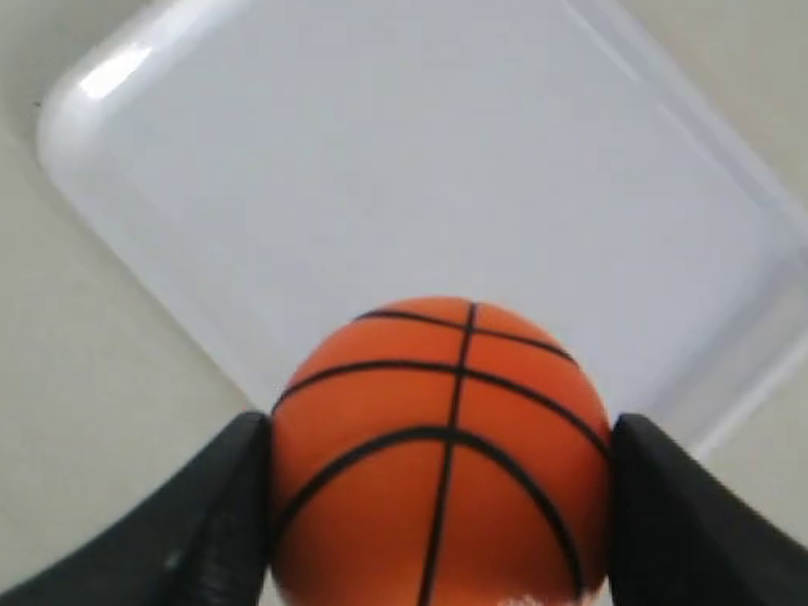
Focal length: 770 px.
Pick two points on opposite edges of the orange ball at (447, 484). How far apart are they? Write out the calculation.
True size: about 4.7 cm
Edge pixels: (273, 487), (609, 483)
Apparent size = sqrt((609 - 273)^2 + (487 - 483)^2) = 336 px
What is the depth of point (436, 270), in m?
0.284
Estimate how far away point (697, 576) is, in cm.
8.6
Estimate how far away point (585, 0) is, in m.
0.297
